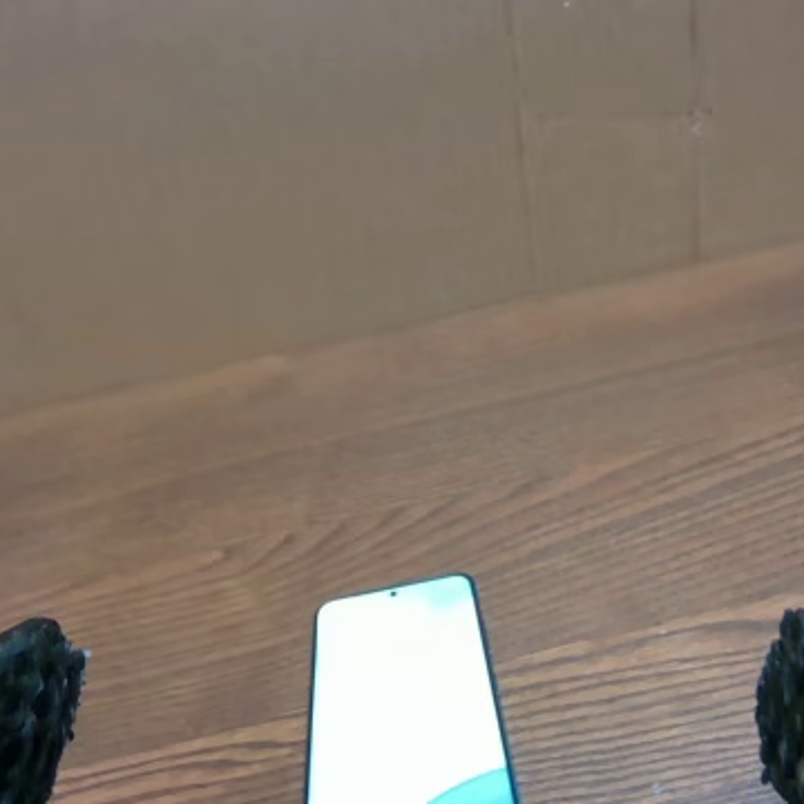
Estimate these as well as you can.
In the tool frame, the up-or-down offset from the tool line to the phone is 15.8 cm down.
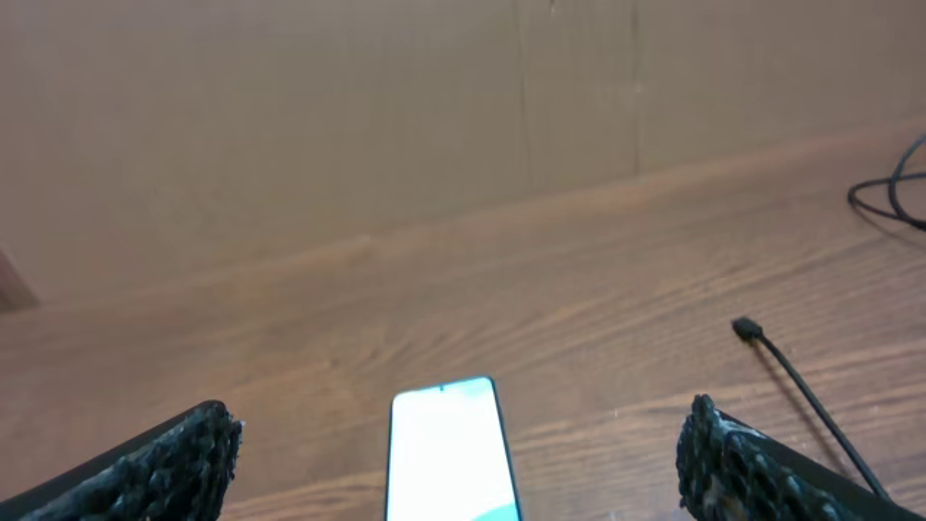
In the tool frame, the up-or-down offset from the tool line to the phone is 16.1 cm down.
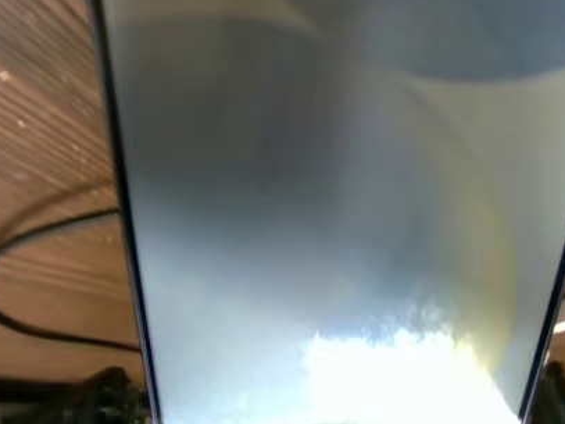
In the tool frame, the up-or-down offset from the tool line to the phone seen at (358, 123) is 5.8 cm up.
